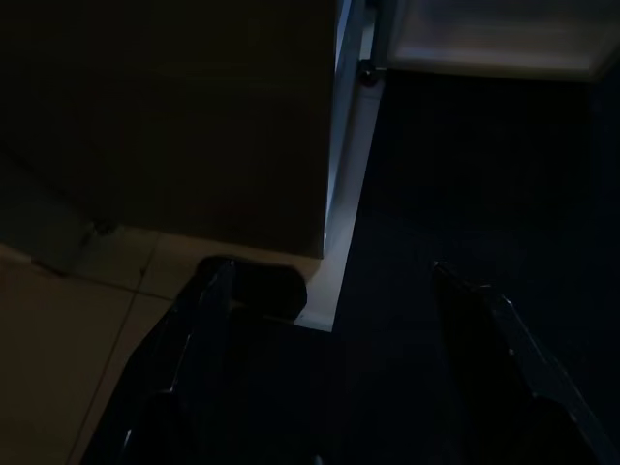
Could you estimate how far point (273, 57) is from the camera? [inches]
10 inches.
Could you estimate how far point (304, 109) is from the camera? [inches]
11 inches.
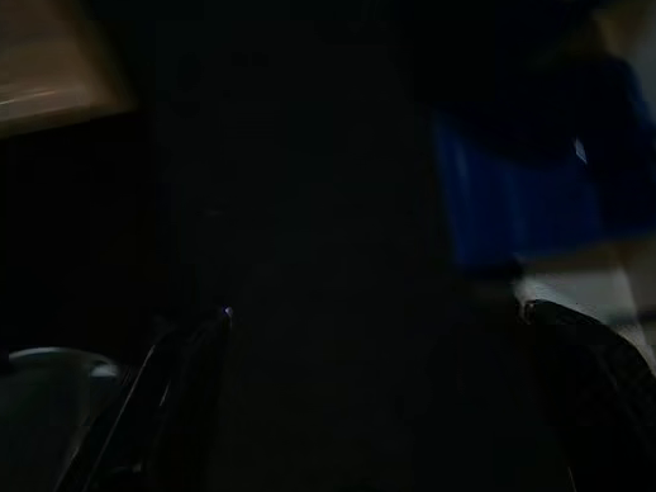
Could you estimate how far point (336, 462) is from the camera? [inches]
18 inches.
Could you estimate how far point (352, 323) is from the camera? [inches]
19 inches.
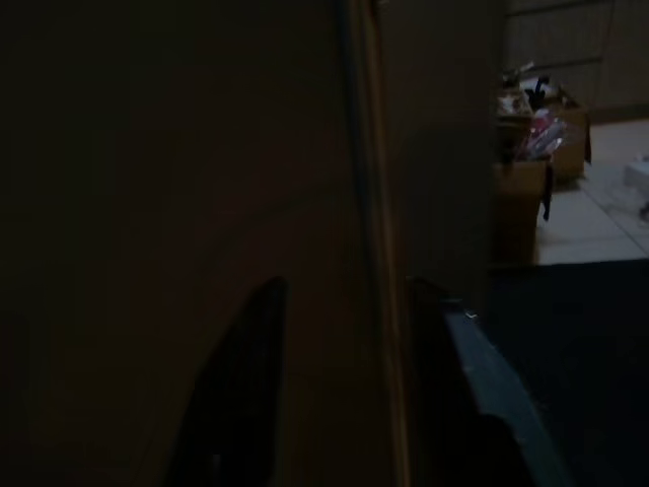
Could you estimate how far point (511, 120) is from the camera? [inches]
34 inches.
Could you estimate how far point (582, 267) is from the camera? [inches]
36 inches.
